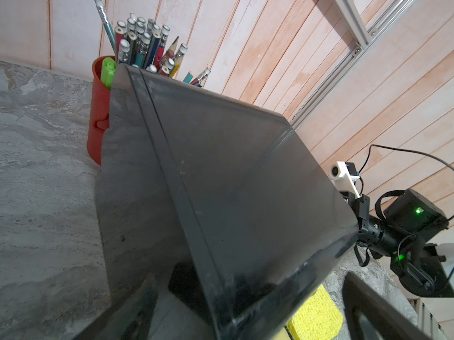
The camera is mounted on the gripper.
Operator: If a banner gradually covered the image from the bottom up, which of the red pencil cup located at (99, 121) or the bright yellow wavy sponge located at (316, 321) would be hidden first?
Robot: the bright yellow wavy sponge
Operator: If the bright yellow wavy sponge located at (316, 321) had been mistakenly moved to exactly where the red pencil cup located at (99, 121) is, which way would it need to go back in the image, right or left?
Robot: right
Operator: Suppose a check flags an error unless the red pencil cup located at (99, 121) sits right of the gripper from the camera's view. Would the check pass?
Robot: no
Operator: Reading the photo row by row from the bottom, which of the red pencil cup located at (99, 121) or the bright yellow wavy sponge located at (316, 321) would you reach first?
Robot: the bright yellow wavy sponge
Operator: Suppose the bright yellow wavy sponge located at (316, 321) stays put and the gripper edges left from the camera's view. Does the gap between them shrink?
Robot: no
